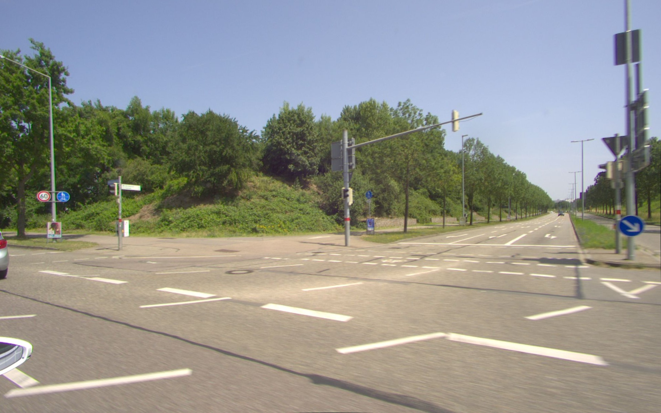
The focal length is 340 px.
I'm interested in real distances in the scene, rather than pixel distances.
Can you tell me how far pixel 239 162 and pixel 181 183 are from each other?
9.32m

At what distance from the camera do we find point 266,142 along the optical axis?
4327cm

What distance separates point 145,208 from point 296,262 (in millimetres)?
26197

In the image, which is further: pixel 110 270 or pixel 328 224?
pixel 328 224

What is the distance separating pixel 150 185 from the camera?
36663 millimetres

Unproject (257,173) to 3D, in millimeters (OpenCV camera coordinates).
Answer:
(-8424, -4295, 38757)

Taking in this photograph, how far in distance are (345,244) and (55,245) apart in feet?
49.4

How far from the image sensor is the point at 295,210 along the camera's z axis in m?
32.7

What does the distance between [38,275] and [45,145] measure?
734 inches

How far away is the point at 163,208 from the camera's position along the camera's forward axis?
99.9 ft

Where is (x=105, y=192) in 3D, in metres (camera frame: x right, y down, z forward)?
(-25.97, -2.28, 38.87)

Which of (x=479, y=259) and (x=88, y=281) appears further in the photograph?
(x=479, y=259)

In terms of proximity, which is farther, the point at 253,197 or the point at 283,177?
the point at 283,177

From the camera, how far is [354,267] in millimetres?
10224

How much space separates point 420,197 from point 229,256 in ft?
168

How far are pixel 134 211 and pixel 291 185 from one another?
1634cm

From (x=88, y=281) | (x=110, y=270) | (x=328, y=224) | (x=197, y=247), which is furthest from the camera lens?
(x=328, y=224)

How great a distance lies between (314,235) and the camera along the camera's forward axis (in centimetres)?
2536

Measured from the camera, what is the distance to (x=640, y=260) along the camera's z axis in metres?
10.6

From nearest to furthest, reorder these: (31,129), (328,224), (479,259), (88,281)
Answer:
(88,281), (479,259), (31,129), (328,224)

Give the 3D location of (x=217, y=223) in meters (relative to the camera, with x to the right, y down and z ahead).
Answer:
(-9.13, 0.79, 27.06)

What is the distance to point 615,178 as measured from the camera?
1215 centimetres

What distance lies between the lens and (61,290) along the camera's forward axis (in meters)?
7.10
